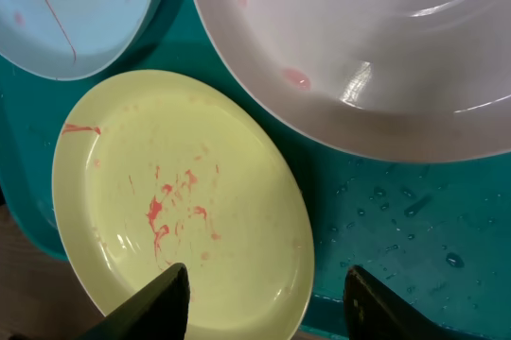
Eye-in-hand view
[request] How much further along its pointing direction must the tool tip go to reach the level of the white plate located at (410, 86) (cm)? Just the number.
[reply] 6.1
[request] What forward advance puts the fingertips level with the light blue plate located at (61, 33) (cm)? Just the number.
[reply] 14.2
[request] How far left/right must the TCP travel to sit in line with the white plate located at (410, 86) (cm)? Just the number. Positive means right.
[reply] +6.1
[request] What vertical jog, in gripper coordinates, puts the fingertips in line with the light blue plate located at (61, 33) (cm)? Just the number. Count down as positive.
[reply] -6.9
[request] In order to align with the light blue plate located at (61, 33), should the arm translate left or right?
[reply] left
